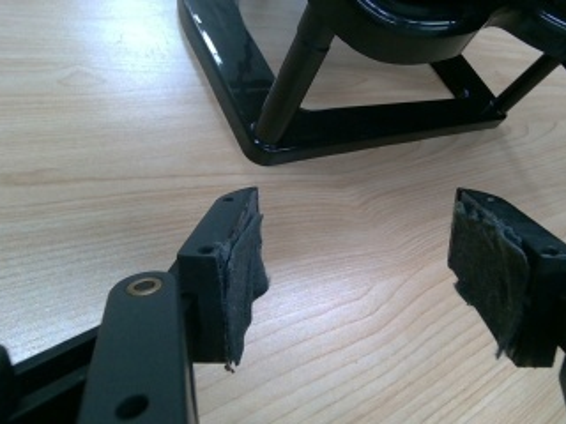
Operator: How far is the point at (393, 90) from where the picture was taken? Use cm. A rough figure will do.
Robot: 31 cm.
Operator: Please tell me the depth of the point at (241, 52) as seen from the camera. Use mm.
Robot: 245 mm.
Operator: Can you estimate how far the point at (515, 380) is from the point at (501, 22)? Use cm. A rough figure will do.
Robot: 21 cm.
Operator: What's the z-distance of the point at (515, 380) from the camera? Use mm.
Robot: 204 mm.
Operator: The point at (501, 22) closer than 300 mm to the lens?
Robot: Yes.
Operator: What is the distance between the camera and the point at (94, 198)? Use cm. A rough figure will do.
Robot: 18 cm.
